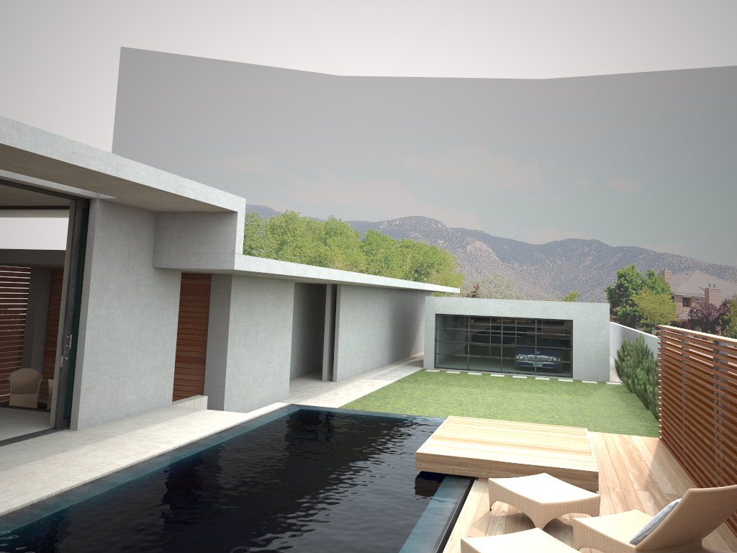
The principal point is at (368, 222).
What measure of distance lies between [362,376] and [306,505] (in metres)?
15.3

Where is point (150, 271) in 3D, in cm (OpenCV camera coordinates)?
(-357, 80, 1042)

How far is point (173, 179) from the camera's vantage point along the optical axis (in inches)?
332

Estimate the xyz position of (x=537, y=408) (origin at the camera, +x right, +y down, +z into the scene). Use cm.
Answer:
(428, 468, 1606)

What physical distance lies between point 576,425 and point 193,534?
10.7m

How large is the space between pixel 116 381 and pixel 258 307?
15.8ft

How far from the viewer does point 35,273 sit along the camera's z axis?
47.3 feet

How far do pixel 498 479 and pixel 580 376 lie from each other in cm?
1833

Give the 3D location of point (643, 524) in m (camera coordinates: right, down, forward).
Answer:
(2.22, 2.44, 5.15)

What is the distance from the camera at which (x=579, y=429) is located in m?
9.10

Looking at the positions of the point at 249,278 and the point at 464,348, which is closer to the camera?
the point at 249,278

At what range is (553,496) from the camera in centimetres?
580

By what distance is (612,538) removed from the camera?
15.7ft

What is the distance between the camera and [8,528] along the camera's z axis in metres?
5.27

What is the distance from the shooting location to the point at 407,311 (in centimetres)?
2886

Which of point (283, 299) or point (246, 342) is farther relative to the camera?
point (283, 299)

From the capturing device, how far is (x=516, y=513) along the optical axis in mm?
6107

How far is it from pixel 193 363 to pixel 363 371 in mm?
9787

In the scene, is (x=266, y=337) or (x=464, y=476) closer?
(x=464, y=476)

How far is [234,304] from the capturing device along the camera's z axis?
13.2m

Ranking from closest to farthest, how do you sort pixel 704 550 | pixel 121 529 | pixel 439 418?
pixel 704 550 < pixel 121 529 < pixel 439 418

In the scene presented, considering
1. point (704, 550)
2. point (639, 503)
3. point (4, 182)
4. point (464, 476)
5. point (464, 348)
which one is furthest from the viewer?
point (464, 348)

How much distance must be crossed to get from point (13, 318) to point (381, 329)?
43.8 feet
